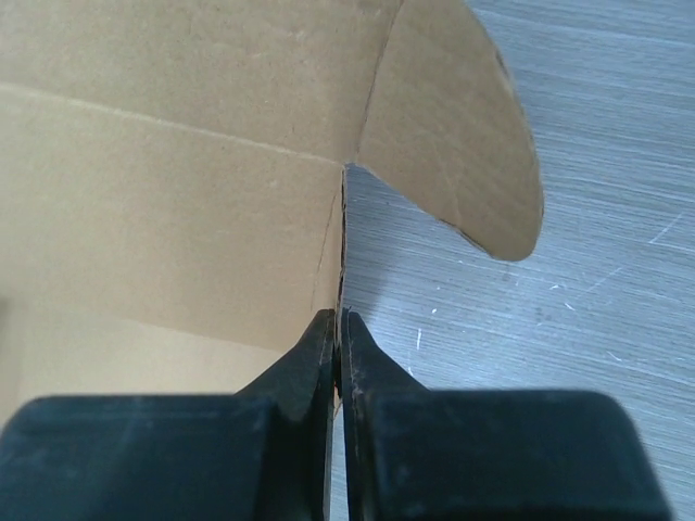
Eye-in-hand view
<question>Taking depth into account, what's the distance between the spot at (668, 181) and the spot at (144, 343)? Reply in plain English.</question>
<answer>It comes to 15.7 in.</answer>
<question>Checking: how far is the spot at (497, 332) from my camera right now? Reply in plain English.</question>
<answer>Somewhere near 12.4 in.</answer>
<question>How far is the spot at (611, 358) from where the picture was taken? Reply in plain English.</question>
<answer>The depth is 12.0 in.</answer>
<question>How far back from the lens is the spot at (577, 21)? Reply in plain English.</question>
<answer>Roughly 11.0 in from the viewpoint.</answer>
